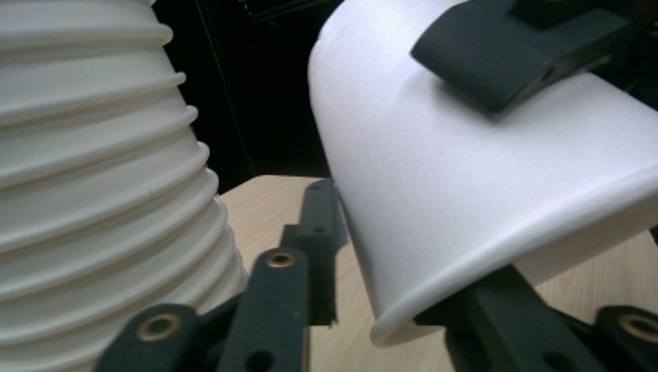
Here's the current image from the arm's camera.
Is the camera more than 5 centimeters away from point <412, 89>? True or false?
True
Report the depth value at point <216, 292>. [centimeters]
About 11.1 centimeters
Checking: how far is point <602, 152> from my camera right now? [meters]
About 0.062 meters
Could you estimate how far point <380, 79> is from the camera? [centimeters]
About 9.4 centimeters
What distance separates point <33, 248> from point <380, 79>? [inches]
About 4.0 inches
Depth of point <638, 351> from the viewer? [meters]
About 0.054 meters
